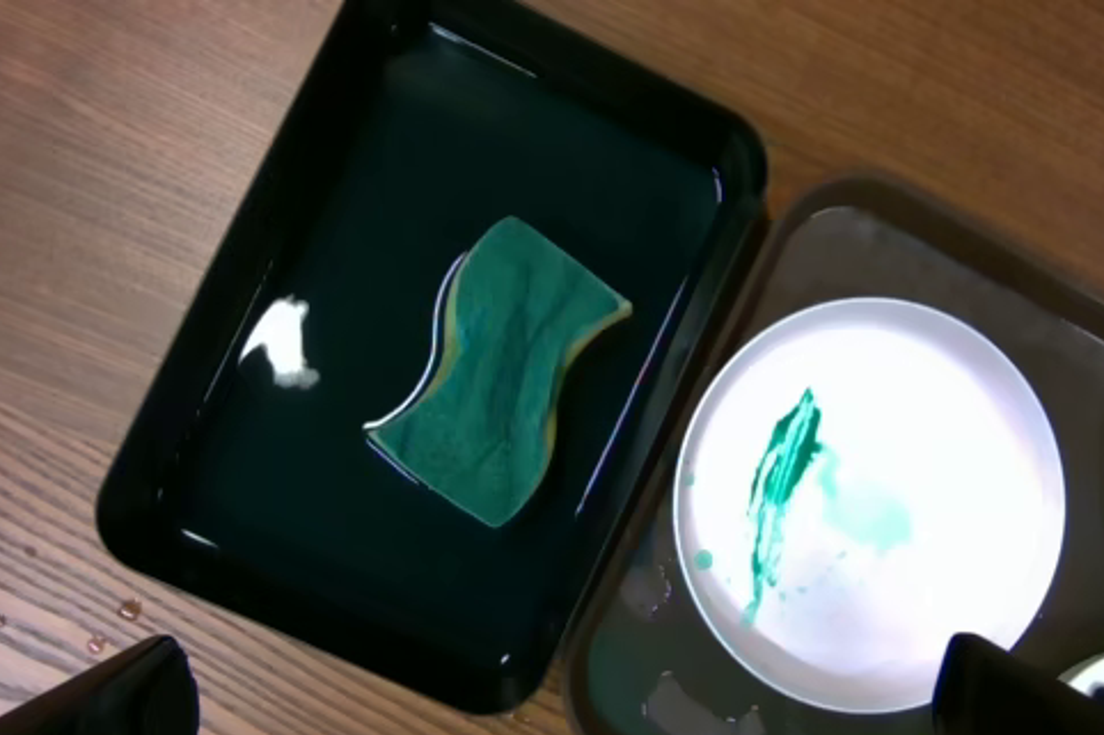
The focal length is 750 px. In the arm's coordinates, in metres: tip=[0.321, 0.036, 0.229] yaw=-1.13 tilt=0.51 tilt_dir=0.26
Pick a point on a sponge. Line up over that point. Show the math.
Sponge: at (470, 438)
Spot straight below the gripper: (512, 517)
Error right in the picture ≈ -0.017 m
Error up in the picture ≈ 0.032 m
Picture right, in the arm's axes = (cos(yaw), sin(yaw)) = (cos(-1.13), sin(-1.13)) = (0.427, -0.904)
Picture up, in the arm's axes = (-sin(yaw), cos(yaw)) = (0.904, 0.427)
Move = error right × picture right + error up × picture up = -0.017 × (0.427, -0.904) + 0.032 × (0.904, 0.427) = (0.022, 0.029) m
Goal = tip + move = (0.321, 0.036) + (0.022, 0.029) = (0.343, 0.065) m
Distance to move = √(0.022² + 0.029²) = 0.036 m
Lined up before the move (within 0.02 m)? 0.036 ≥ 0.02, so no
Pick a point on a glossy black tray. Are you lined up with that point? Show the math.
Glossy black tray: at (470, 117)
Spot straight below the gripper: (512, 517)
Error right in the picture ≈ -0.019 m
Error up in the picture ≈ 0.177 m
Picture right, in the arm's axes = (cos(yaw), sin(yaw)) = (cos(-1.13), sin(-1.13)) = (0.427, -0.904)
Picture up, in the arm's axes = (-sin(yaw), cos(yaw)) = (0.904, 0.427)
Move = error right × picture right + error up × picture up = -0.019 × (0.427, -0.904) + 0.177 × (0.904, 0.427) = (0.152, 0.093) m
Goal = tip + move = (0.321, 0.036) + (0.152, 0.093) = (0.473, 0.129) m
Distance to move = √(0.152² + 0.093²) = 0.178 m
Lined up (within 0.02 m)? 0.178 ≥ 0.02, so no
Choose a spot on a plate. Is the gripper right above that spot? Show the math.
Plate: at (869, 488)
Spot straight below the gripper: (512, 517)
Error right in the picture ≈ 0.168 m
Error up in the picture ≈ 0.010 m
Picture right, in the arm's axes = (cos(yaw), sin(yaw)) = (cos(-1.13), sin(-1.13)) = (0.427, -0.904)
Picture up, in the arm's axes = (-sin(yaw), cos(yaw)) = (0.904, 0.427)
Move = error right × picture right + error up × picture up = 0.168 × (0.427, -0.904) + 0.010 × (0.904, 0.427) = (0.081, -0.148) m
Goal = tip + move = (0.321, 0.036) + (0.081, -0.148) = (0.402, -0.112) m
Distance to move = √(0.081² + (-0.148)²) = 0.169 m
Lined up (within 0.02 m)? 0.169 ≥ 0.02, so no
